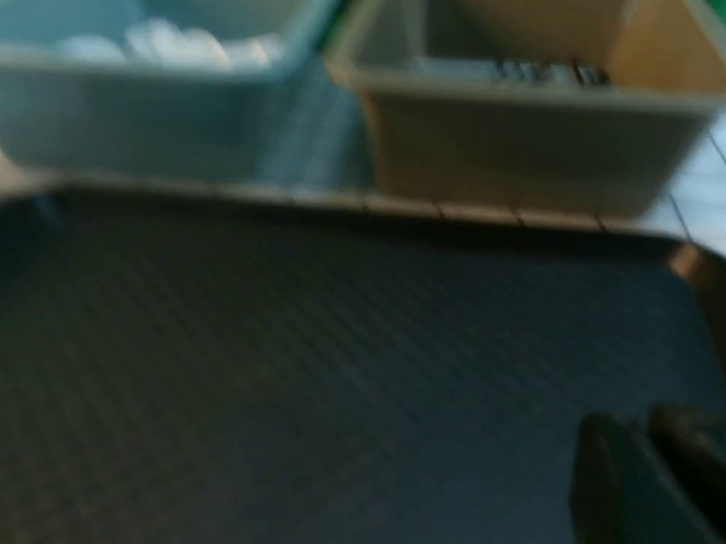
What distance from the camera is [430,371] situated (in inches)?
12.29

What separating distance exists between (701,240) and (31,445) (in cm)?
36.7

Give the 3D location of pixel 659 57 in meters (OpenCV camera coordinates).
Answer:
(0.215, -0.156, 0.496)

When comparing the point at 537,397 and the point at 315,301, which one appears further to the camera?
the point at 315,301

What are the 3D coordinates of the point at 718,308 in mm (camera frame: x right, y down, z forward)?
(176, 18, 335)

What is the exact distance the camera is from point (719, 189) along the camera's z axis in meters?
0.452

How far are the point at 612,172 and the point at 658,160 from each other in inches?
0.97

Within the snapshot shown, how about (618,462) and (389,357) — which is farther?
(389,357)

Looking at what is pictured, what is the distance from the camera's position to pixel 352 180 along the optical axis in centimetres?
45.3

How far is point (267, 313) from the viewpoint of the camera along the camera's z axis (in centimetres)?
34.4

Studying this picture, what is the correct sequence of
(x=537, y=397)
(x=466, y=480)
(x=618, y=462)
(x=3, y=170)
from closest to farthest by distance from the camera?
1. (x=618, y=462)
2. (x=466, y=480)
3. (x=537, y=397)
4. (x=3, y=170)

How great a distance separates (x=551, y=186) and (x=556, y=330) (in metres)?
0.104

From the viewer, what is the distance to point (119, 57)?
0.375 meters

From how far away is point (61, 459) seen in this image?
0.273 meters

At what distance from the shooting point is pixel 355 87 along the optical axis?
0.362m

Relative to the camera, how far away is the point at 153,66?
368 mm

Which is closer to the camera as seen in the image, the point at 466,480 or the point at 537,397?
the point at 466,480

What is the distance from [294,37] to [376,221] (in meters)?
0.117

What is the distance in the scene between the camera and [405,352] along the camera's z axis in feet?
1.058

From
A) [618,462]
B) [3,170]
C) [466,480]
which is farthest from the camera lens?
[3,170]

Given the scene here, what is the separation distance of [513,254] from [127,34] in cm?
41.9

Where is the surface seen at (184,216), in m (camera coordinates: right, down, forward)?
(-0.105, -0.033, 0.411)

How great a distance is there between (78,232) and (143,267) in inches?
2.15
